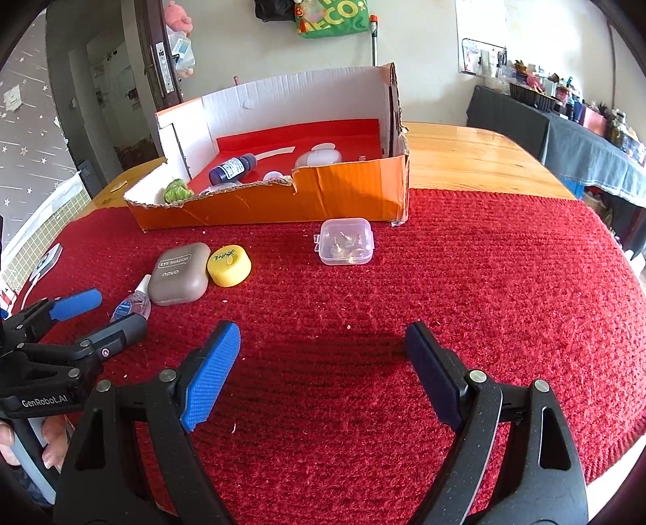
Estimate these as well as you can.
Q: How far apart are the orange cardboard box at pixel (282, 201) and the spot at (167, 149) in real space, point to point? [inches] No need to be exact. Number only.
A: 8
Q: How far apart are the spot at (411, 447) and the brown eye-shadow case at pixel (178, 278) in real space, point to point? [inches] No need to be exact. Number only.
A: 7
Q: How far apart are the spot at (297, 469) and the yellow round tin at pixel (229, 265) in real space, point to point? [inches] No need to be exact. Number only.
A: 5
